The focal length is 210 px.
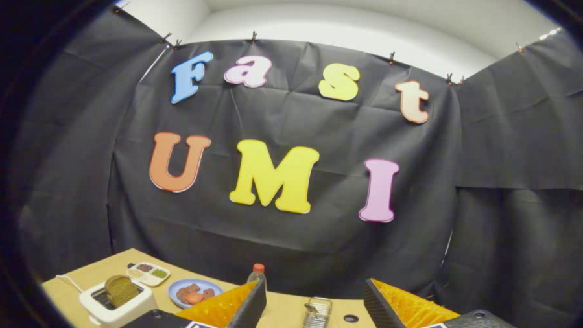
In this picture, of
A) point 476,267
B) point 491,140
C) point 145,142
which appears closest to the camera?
point 476,267

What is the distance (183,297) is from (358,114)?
1095 millimetres

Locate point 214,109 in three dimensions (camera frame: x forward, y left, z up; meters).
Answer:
(0.943, 0.381, 0.313)

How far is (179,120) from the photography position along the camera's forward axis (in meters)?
0.94

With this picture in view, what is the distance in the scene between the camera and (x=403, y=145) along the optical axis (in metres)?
0.85

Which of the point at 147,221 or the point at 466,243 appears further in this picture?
the point at 147,221

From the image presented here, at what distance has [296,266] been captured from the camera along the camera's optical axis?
0.80 metres

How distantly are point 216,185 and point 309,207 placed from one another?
16.65 inches

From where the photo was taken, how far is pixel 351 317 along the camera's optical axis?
49.7cm

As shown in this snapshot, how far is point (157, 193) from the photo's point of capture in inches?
34.03

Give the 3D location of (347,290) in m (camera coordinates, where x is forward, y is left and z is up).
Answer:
(0.779, -0.248, -0.677)

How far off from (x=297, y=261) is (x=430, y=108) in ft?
3.55

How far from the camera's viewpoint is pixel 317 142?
0.89 meters

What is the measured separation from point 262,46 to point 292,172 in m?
0.84

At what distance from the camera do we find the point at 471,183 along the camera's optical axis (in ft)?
2.20

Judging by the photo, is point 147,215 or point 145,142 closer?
point 147,215

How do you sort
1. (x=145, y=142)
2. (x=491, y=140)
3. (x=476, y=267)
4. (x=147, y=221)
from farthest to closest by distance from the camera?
(x=145, y=142)
(x=147, y=221)
(x=491, y=140)
(x=476, y=267)

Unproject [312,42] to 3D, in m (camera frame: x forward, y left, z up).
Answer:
(0.982, -0.082, 0.797)

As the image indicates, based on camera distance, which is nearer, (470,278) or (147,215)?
(470,278)

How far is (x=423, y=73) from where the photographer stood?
0.90 meters

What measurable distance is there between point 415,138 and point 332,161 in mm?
420

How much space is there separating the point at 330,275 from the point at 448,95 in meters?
1.24

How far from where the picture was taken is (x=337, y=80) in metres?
0.94
